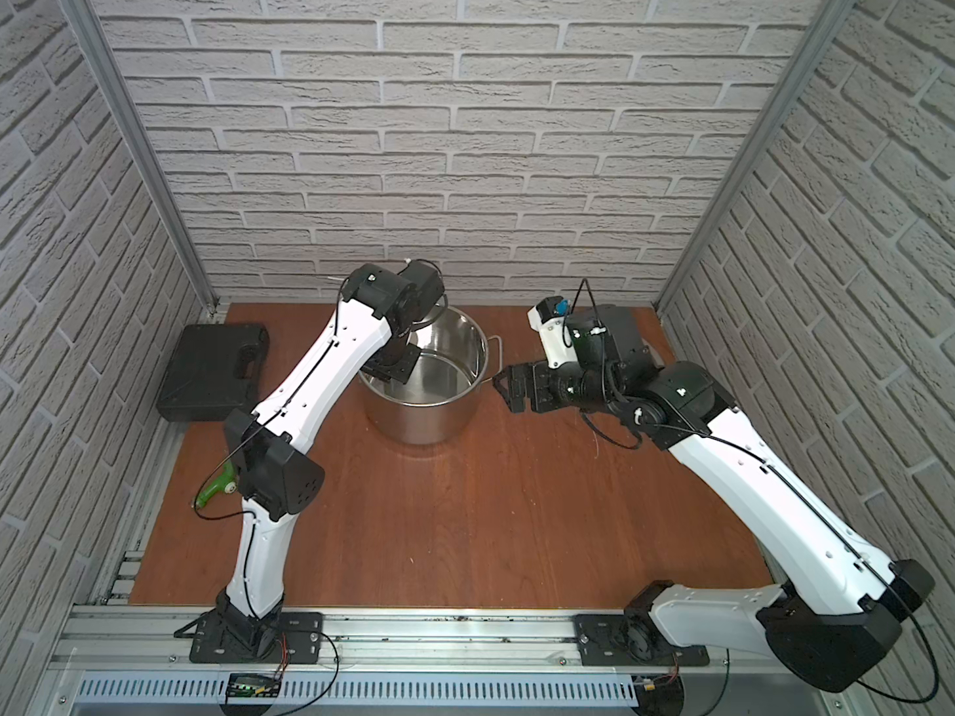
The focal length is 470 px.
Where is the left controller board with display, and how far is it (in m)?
(238, 684), 0.735 m
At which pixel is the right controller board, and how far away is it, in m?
(661, 697), 0.711 m
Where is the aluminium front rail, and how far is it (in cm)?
(356, 641), 77.0 cm
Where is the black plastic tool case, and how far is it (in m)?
(214, 375), 1.012 m
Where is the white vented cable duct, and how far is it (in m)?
(88, 690), 0.711 m
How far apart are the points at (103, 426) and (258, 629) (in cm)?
46.8
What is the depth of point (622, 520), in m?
0.884
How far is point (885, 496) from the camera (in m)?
0.676
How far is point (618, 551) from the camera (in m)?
0.852
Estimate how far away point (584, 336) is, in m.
0.518
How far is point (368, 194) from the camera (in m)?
1.034
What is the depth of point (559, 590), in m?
0.808
